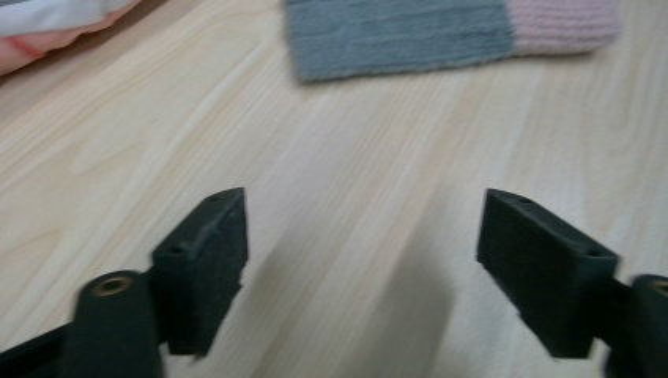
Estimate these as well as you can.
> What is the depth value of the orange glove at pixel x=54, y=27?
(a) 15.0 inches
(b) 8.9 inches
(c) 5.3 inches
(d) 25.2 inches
c
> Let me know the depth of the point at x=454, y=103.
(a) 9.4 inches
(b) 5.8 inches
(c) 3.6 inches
b
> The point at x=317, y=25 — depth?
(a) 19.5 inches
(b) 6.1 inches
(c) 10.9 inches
b
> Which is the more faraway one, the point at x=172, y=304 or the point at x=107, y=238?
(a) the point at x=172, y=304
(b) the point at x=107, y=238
b
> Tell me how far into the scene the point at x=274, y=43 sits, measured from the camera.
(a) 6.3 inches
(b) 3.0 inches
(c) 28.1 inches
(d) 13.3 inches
a
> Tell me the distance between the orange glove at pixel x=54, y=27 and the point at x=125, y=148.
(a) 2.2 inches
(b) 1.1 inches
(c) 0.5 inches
a
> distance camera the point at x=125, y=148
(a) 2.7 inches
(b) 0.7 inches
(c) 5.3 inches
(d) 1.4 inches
c
